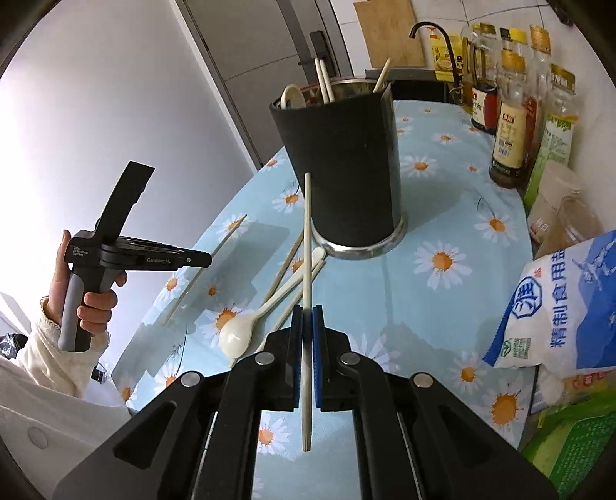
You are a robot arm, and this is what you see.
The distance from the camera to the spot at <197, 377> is 2.5 inches.
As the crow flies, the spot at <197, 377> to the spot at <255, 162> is 73.4 inches.
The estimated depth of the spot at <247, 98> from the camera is 49.4 inches.
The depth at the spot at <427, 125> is 15.9 inches.
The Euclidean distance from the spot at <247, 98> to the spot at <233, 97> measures 4.7 inches.
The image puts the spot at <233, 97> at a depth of 50.3 inches.
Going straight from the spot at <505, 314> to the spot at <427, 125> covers 16.8 inches.
